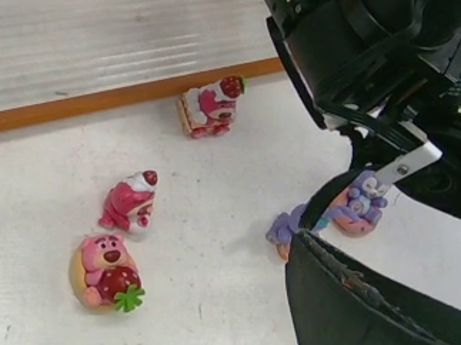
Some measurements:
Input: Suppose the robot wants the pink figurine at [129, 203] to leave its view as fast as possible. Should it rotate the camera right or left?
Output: Right
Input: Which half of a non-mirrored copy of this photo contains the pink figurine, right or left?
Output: Left
